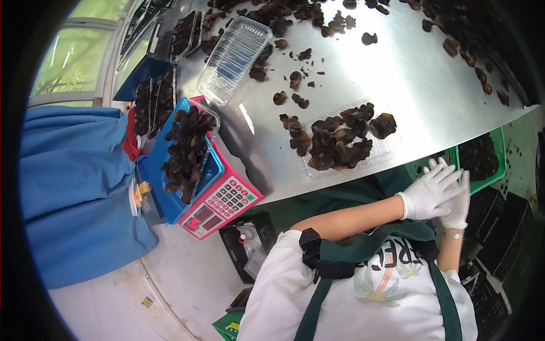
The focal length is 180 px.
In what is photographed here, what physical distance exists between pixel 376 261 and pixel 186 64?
29.87 inches

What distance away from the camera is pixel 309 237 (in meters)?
0.25

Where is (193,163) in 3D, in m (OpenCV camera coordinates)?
(-0.176, -0.020, 0.302)

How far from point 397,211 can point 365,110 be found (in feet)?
0.67

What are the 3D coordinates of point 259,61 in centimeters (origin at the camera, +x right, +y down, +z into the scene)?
(-6.4, -27.9, 36.6)

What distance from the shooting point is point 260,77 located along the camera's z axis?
1.214ft

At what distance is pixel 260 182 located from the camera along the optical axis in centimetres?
43.6

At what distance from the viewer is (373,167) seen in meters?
0.33

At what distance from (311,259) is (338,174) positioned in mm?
174

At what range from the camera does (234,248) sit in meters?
1.39

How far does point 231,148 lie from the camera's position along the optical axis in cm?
44.5

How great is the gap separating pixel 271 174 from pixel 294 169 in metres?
0.10

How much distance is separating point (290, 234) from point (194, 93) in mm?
499

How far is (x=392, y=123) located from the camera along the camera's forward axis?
0.28 metres

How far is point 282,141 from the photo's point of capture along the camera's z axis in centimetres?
38.2

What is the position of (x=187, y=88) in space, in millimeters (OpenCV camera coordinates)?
(-331, -287, 473)

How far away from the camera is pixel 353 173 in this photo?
13.00 inches

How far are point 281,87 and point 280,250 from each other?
336mm
